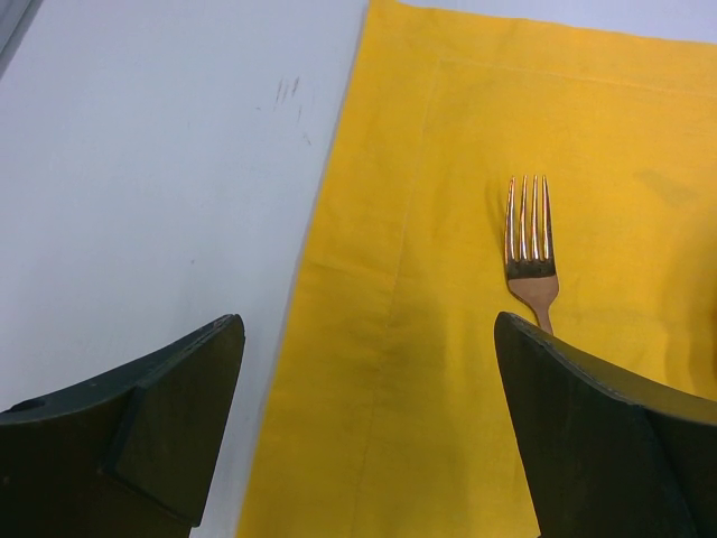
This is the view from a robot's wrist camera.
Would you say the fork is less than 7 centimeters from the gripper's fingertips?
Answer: No
